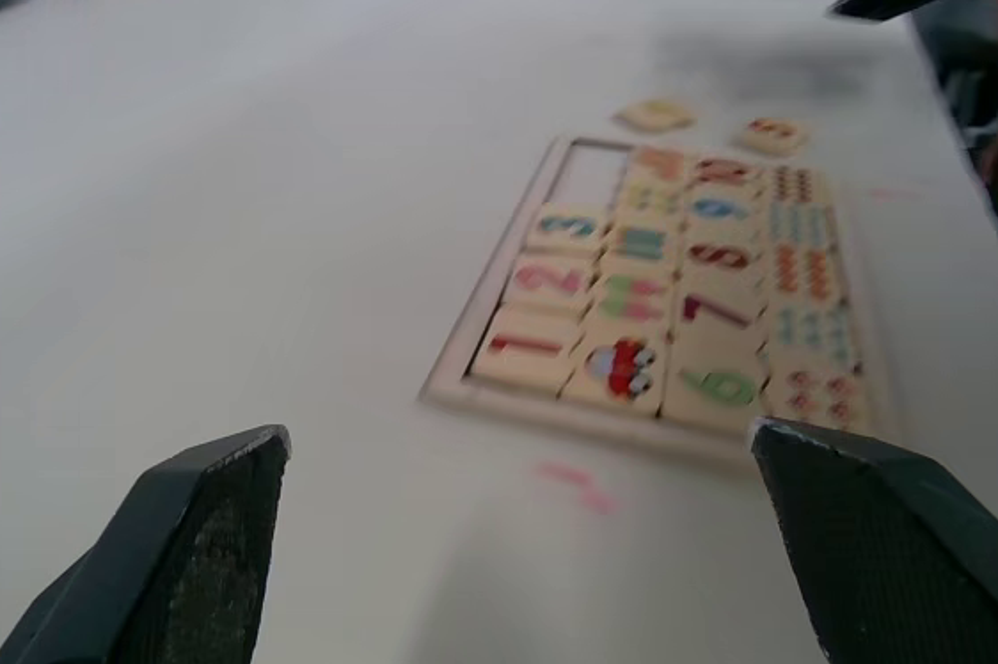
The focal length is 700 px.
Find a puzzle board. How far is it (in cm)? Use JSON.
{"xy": [672, 297], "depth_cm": 23.5}
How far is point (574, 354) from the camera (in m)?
0.212
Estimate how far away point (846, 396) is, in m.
0.201
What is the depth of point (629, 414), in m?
0.194
